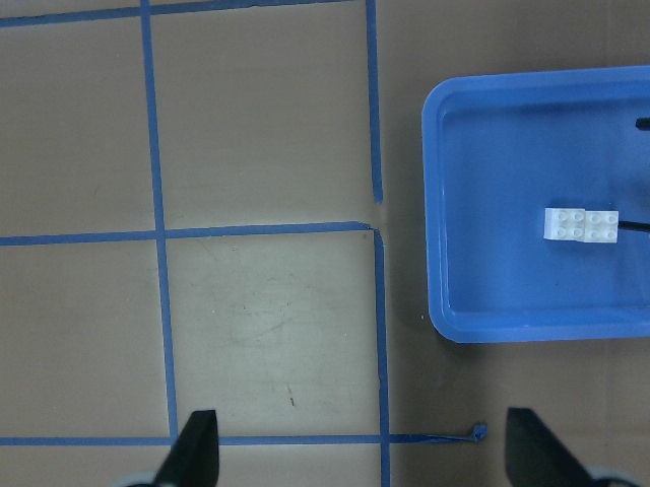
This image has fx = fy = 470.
Operator: is the camera less than 1000 millimetres away from the spot at [516, 197]
Robot: yes
Operator: Is the spot at [111, 160] out past 1000 millimetres from the camera?
Robot: no
Operator: how far away is the spot at [441, 239] from the camera in this shot
Robot: 485 millimetres
Operator: Looking at this photo, what's the depth of the spot at [572, 107]?
Robot: 482 millimetres
